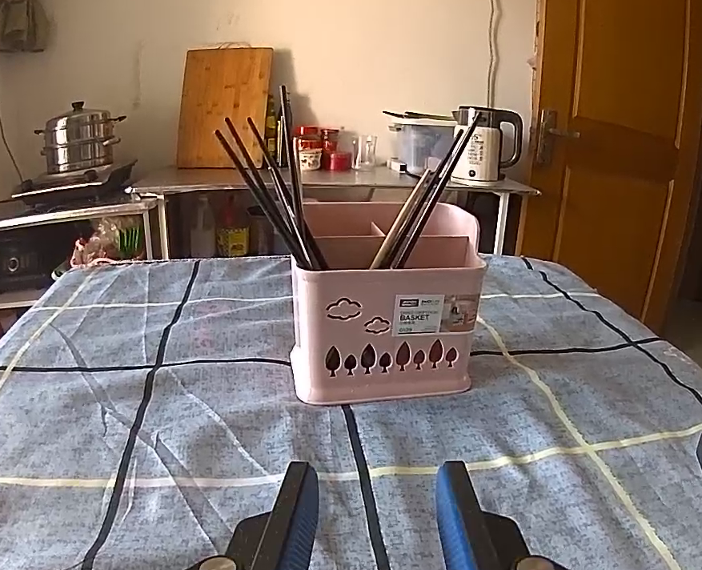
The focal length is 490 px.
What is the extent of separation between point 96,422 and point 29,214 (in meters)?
1.21

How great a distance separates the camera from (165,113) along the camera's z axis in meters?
1.64

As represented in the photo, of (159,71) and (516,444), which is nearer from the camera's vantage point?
(516,444)

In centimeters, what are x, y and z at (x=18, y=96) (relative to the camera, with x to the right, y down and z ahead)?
(-127.9, -77.0, 148.6)

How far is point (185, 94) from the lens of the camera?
1595 millimetres

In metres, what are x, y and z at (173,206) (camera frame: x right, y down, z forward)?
(-0.549, -0.253, 1.449)

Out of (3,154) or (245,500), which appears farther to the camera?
(3,154)

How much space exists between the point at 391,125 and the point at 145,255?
36.06 inches

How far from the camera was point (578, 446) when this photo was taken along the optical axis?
327 mm

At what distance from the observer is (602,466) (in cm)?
30.4

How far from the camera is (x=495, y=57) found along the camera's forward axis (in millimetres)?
1721

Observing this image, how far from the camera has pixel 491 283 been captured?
642mm

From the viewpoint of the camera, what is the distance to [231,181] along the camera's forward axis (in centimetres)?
137.6

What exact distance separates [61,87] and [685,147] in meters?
2.38

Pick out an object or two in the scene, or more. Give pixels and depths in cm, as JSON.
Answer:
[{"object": "worktop", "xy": [66, 429], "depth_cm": 32.7}, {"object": "pink basket", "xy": [384, 333], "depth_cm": 37.7}]

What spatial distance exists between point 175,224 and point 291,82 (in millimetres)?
658

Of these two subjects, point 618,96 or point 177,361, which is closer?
point 177,361

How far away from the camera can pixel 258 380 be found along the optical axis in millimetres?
409
